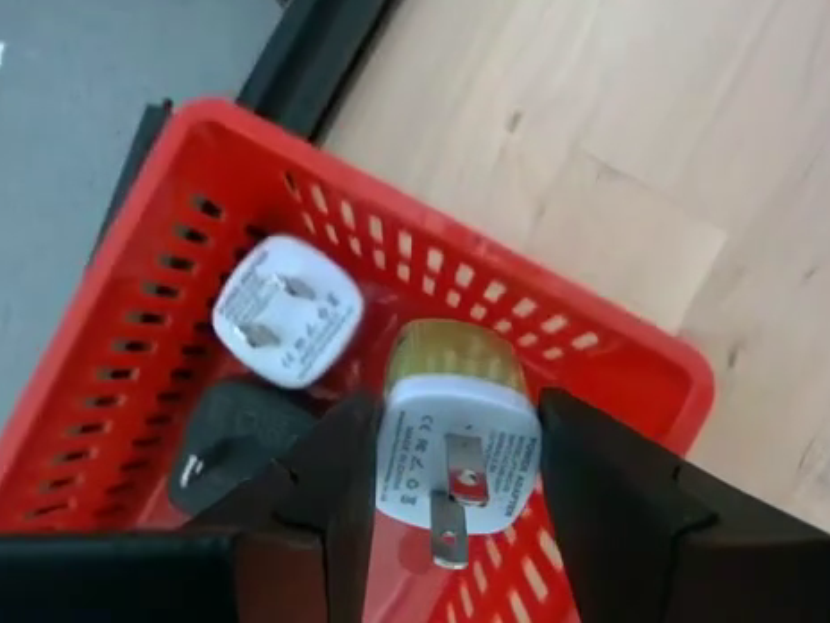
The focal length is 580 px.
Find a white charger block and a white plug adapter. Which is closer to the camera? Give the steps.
White charger block: at (439, 405), depth ≈ 9.7 cm
White plug adapter: at (292, 303), depth ≈ 12.4 cm
Comparison: 9.7 < 12.4
Answer: white charger block
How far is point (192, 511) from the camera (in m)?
0.122
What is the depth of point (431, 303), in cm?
14.1
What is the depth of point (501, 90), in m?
0.158
